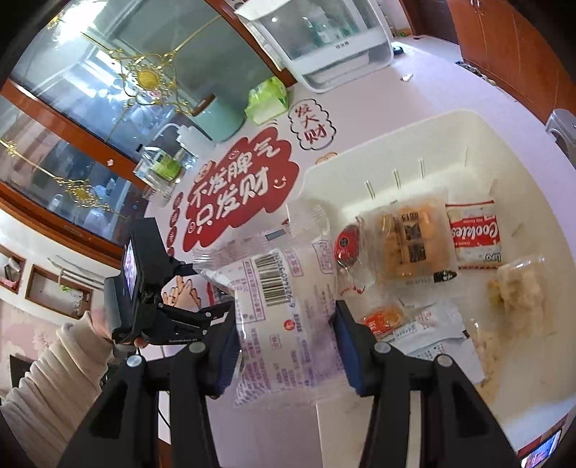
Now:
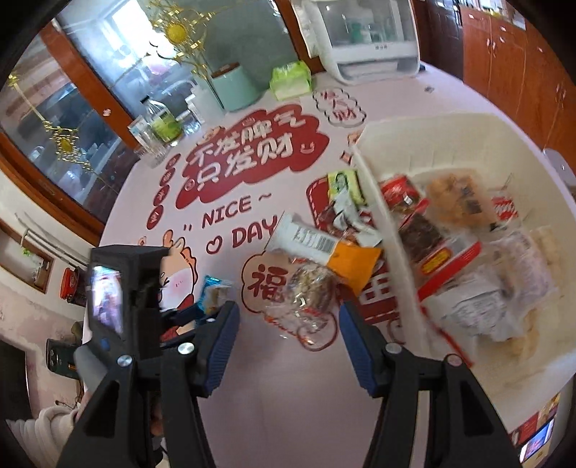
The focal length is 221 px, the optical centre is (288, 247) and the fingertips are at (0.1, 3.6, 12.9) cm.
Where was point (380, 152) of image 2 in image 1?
[329, 192]
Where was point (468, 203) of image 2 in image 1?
[415, 247]
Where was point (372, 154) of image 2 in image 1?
[322, 195]
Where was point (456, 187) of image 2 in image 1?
[402, 228]
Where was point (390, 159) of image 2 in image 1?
[345, 193]
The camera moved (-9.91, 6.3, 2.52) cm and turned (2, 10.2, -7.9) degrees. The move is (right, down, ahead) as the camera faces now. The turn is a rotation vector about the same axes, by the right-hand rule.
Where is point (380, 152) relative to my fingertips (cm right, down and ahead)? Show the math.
In image 1: (329, 192)
Lens distortion: too large to triangulate
Estimated depth ≈ 23.3 cm
Right of the camera ≈ 11.1 cm
Down from the camera ≈ -11.6 cm
From the fingertips = (right, down, depth) - fingertips = (11.1, -11.6, 23.3) - (0.1, 3.6, 12.9) = (11.0, -15.2, 10.4) cm
Between the fingers? no
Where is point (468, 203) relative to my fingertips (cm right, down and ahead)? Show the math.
In image 1: (415, 247)
Lens distortion: too large to triangulate
Estimated depth ≈ 16.8 cm
Right of the camera ≈ 18.5 cm
Down from the camera ≈ -4.6 cm
From the fingertips = (right, down, depth) - fingertips = (18.5, -4.6, 16.8) - (0.1, 3.6, 12.9) = (18.4, -8.2, 3.9) cm
Between the fingers? no
